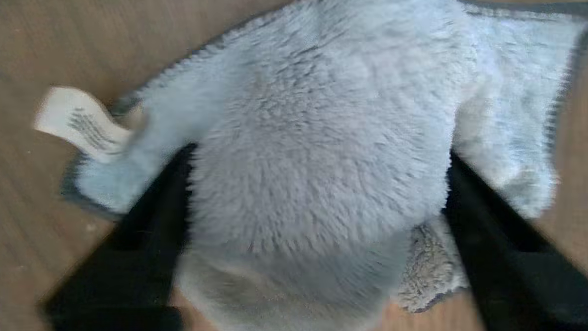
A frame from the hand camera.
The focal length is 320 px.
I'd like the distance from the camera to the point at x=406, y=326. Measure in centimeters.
16 centimeters.
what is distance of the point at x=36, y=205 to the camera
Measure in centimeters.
12 centimeters.
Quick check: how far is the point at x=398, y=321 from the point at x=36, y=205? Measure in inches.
7 inches.
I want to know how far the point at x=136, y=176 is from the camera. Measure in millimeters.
117 millimeters.
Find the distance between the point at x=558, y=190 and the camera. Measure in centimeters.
13 centimeters.
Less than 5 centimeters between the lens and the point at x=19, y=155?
No.
